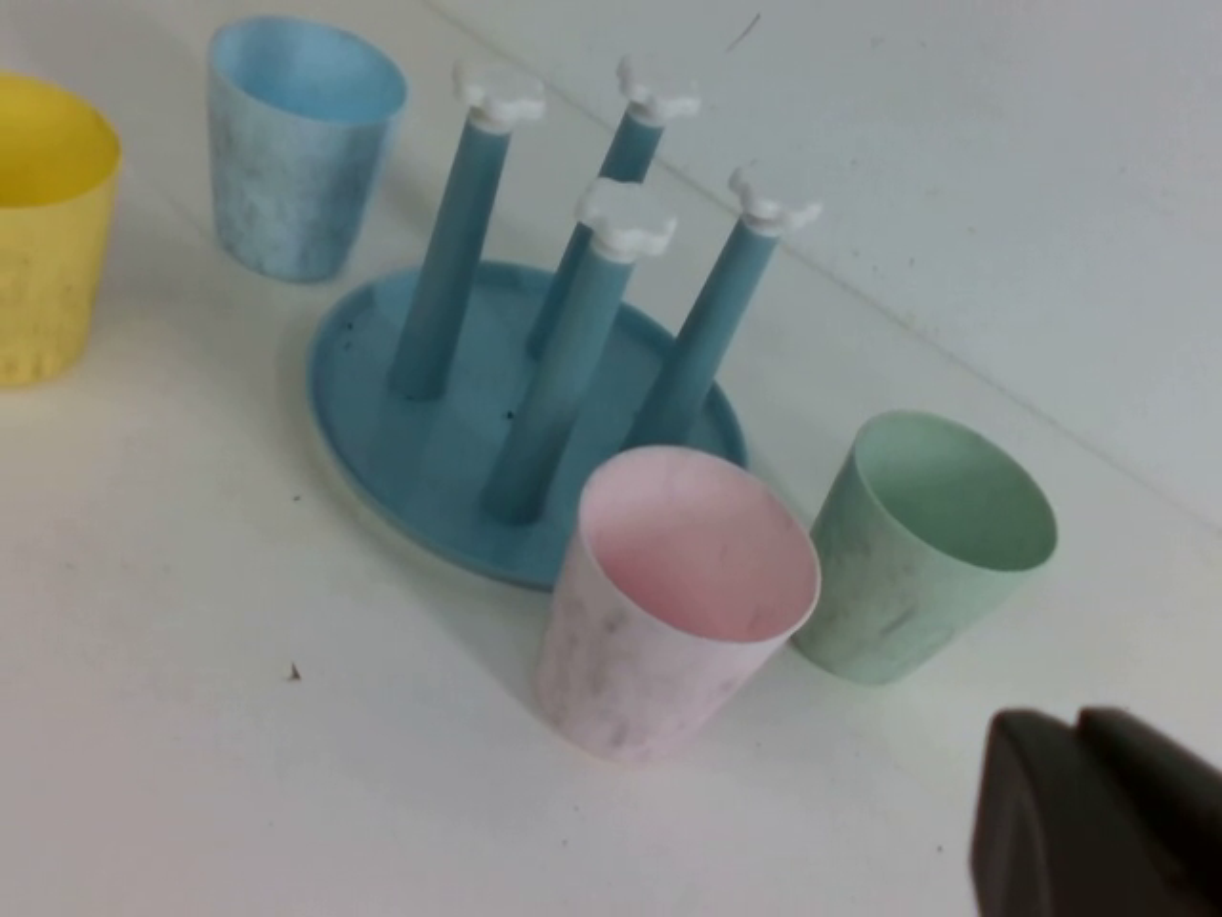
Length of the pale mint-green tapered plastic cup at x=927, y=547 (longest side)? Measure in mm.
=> 103 mm
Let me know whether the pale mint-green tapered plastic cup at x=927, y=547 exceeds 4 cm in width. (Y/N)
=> Y
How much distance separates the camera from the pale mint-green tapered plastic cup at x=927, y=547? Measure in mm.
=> 380 mm
